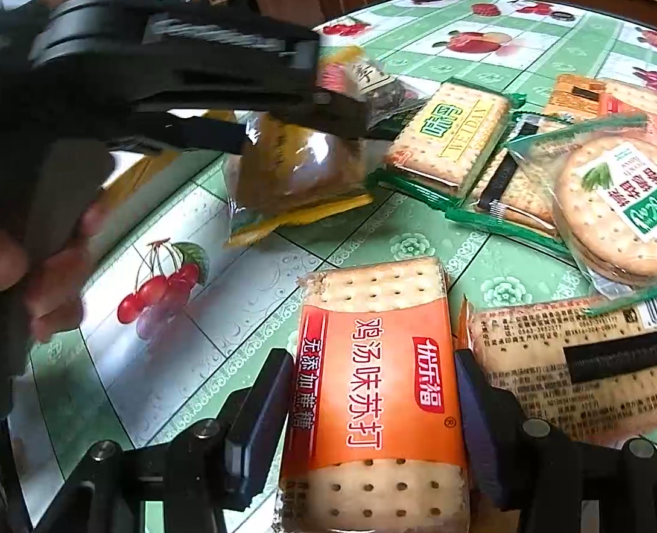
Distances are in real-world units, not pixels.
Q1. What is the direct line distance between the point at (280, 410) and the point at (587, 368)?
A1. 10.0 cm

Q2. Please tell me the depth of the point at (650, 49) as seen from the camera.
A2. 25.6 cm

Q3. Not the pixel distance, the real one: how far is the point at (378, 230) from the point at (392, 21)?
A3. 40.6 cm

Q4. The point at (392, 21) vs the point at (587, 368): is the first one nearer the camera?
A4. No

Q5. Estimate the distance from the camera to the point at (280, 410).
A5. 10.1 cm

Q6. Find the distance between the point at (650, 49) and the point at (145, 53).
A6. 50.3 cm

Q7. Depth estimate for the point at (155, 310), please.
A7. 19.7 cm

